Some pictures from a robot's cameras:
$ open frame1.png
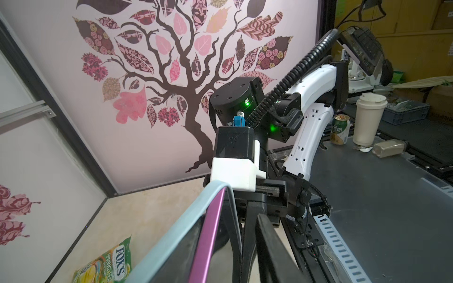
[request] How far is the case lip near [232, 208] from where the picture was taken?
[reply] 10.9 centimetres.
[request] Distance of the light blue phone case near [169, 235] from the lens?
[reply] 7.2 centimetres.
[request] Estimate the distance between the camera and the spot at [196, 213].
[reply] 8.2 centimetres.
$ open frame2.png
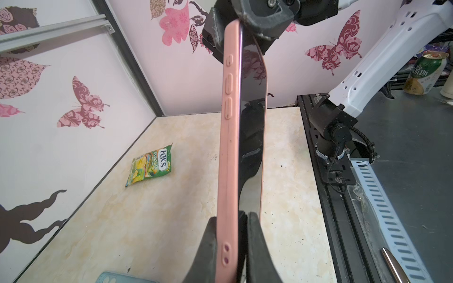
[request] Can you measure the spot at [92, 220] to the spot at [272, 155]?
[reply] 55.7 centimetres.
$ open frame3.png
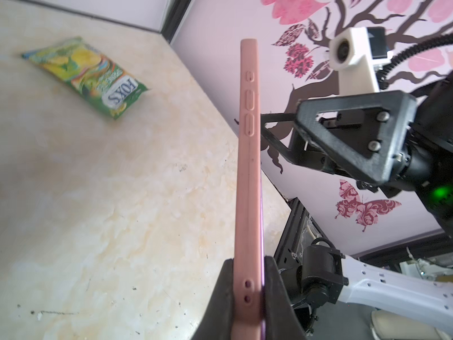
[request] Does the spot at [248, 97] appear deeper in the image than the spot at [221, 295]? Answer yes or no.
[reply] Yes.
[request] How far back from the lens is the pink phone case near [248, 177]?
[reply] 8.4 centimetres.
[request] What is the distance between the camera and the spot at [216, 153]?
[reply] 52.3 centimetres.
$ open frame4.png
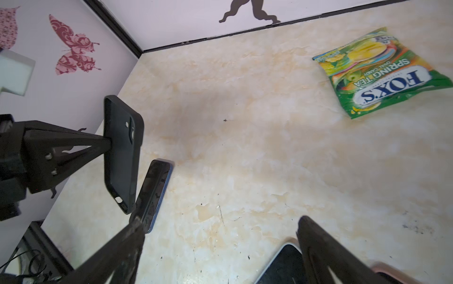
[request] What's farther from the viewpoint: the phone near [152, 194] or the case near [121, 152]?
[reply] The phone.
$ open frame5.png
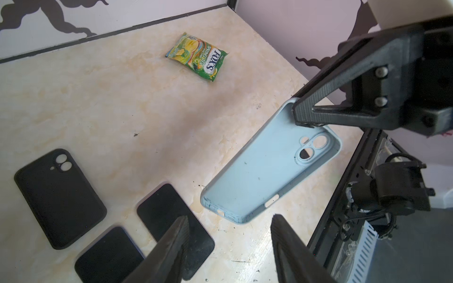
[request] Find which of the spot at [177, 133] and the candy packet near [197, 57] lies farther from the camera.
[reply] The candy packet near [197, 57].
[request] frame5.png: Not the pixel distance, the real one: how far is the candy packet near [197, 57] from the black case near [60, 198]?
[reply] 41.2 centimetres.
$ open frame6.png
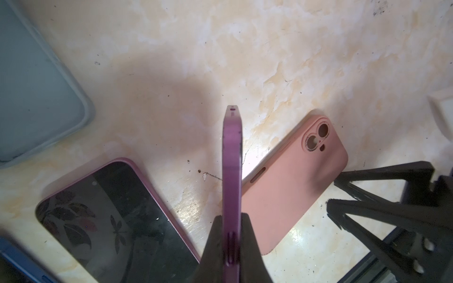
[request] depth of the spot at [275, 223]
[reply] 17.3 centimetres.
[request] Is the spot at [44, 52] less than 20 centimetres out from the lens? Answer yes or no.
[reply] Yes.
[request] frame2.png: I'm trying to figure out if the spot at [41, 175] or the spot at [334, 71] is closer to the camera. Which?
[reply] The spot at [41, 175].
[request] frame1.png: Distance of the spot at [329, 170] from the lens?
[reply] 59.1 centimetres.
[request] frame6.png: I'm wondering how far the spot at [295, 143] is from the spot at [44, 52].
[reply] 21.4 centimetres.
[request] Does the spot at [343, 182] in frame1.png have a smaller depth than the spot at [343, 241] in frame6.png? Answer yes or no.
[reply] No.
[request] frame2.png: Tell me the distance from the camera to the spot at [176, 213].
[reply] 41.7 centimetres.
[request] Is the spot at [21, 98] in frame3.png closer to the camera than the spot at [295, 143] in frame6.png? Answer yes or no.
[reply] No.
